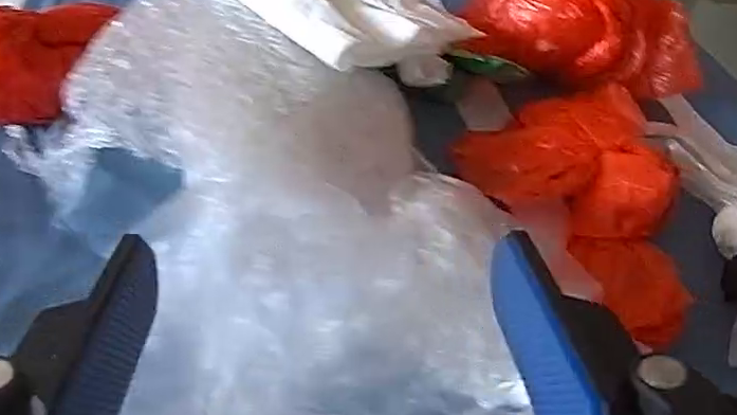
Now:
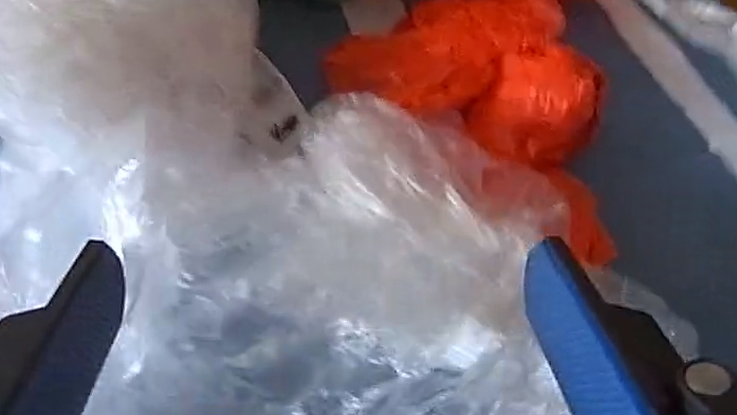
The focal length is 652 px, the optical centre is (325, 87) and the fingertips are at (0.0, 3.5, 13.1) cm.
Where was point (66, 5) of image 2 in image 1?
[253, 97]
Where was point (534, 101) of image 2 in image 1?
[629, 189]
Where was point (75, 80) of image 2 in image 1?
[265, 162]
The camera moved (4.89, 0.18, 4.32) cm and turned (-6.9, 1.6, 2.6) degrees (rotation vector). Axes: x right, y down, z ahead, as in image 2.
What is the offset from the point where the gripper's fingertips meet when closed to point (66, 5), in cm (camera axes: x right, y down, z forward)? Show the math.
Same point in image 1: (253, 97)
Lens distortion: too large to triangulate
Estimated depth ≈ 18.6 cm
Right of the camera ≈ -7.9 cm
Down from the camera ≈ -2.5 cm
From the fingertips = (right, down, depth) - fingertips = (-7.9, -2.5, 18.6) - (0.0, 3.5, 13.1) = (-7.9, -6.0, 5.5) cm
Between the fingers? no
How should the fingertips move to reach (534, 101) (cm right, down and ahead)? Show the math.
Same point in image 1: (629, 189)
Lens distortion: too large to triangulate
Estimated depth ≈ 19.4 cm
Right of the camera ≈ 6.4 cm
Down from the camera ≈ 0.4 cm
From the fingertips = (right, down, depth) - fingertips = (6.4, 0.4, 19.4) - (0.0, 3.5, 13.1) = (6.4, -3.1, 6.3) cm
Between the fingers? no
